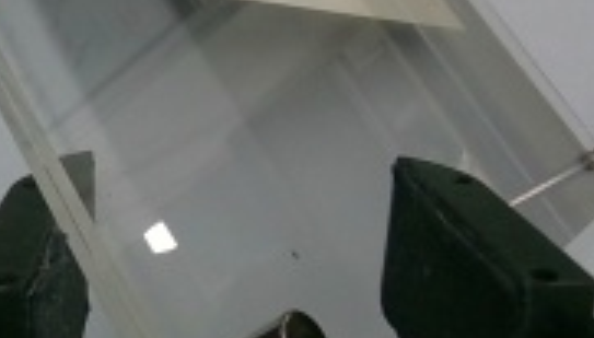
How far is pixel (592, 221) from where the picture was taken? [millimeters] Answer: 257 millimeters.
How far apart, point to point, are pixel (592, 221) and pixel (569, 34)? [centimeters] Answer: 10.2 centimeters.
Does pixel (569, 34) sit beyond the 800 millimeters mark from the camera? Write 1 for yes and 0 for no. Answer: 0
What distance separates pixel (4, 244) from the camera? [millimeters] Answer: 76 millimeters.
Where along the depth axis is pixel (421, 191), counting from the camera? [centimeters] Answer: 9.5 centimeters.
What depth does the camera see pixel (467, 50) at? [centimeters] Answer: 27.0 centimeters.
